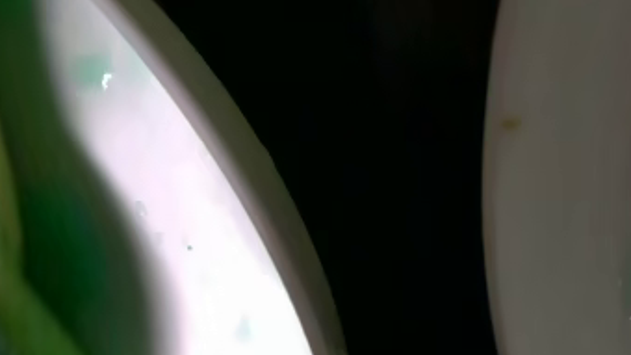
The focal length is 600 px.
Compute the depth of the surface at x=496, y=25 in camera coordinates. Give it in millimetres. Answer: Roughly 71mm from the viewpoint.
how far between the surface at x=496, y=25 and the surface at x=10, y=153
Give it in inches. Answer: Best guess: 3in.
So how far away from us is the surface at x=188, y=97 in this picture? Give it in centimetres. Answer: I'd say 9cm.
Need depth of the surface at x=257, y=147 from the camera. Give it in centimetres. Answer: It's roughly 9cm from the lens.
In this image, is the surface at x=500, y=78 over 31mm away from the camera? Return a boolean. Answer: true
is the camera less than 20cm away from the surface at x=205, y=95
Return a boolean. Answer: true
